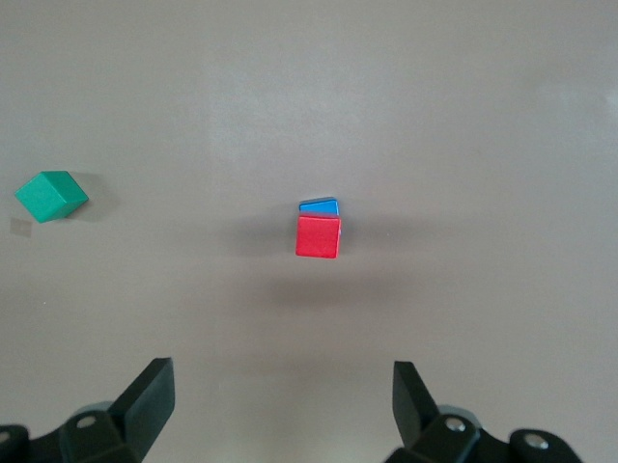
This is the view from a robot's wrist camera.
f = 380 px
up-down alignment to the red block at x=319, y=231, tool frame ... up 1.2 inches
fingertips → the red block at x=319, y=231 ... 11.1 inches
